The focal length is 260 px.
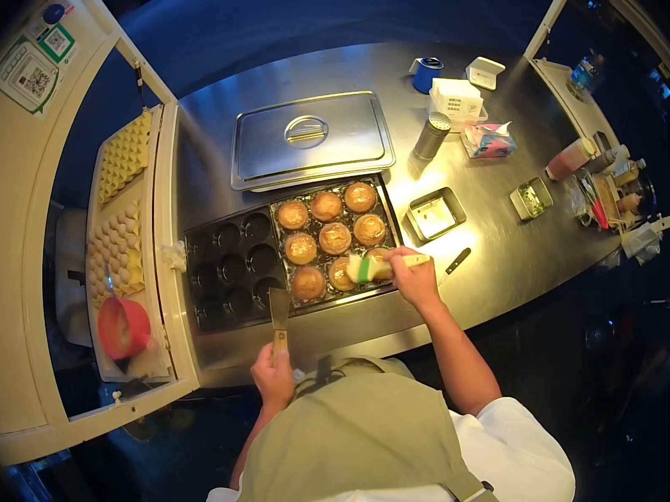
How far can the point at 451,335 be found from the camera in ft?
1.236

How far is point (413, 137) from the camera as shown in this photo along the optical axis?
757 mm

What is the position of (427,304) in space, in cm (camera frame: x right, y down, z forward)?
(15.2, 8.7, 40.0)

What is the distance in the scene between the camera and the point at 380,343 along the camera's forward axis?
71.9 centimetres

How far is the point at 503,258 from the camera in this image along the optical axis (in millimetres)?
608

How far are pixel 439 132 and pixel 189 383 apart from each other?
0.911 m

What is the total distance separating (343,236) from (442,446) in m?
0.481

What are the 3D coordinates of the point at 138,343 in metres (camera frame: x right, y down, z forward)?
(-0.446, 0.208, 0.430)

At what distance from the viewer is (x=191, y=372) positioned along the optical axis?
58.4 cm

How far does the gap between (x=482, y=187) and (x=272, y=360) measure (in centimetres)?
71.3

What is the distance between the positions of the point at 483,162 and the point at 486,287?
1.244ft

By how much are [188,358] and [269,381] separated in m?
0.365

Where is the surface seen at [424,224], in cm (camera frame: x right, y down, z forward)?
(23.2, -6.9, 64.0)

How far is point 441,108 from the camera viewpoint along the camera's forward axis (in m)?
0.615

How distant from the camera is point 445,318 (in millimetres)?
387

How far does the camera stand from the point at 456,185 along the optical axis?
2.264 feet

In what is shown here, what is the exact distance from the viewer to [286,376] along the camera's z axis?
403mm
